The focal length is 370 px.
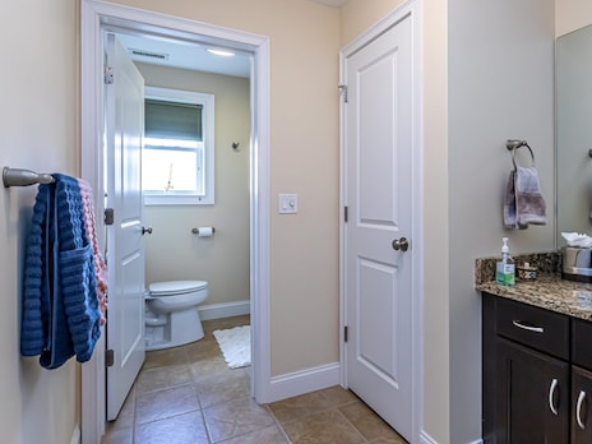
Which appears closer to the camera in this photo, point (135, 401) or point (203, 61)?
point (135, 401)

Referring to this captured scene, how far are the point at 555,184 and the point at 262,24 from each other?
5.85 ft

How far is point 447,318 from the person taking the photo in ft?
4.89

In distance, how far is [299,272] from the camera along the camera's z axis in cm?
224

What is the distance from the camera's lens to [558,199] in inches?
66.4

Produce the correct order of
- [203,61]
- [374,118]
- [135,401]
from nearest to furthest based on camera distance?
[374,118] → [135,401] → [203,61]

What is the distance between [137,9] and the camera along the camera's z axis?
73.6 inches

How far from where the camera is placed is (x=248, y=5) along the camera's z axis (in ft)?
6.78

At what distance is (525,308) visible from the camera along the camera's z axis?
4.38 feet

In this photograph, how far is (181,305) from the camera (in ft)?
10.4

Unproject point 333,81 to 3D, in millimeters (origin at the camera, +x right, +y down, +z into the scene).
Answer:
(239, -875, 2249)

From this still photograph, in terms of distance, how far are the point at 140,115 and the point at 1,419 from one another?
2.08 meters

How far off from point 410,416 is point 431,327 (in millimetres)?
481

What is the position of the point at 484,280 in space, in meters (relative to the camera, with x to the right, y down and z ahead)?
(0.81, 0.25, 1.52)

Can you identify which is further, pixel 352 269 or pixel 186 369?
pixel 186 369

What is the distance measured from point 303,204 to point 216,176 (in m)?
1.76

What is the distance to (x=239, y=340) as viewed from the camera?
10.4ft

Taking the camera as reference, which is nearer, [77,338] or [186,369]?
[77,338]

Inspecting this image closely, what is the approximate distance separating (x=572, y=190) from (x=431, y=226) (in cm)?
78

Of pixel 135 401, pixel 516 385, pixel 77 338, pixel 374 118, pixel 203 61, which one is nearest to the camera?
pixel 77 338

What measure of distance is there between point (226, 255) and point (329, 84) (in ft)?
7.02

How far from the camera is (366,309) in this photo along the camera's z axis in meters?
2.07

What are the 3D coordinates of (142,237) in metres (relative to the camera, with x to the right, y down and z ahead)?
(-1.01, 0.10, 2.62)
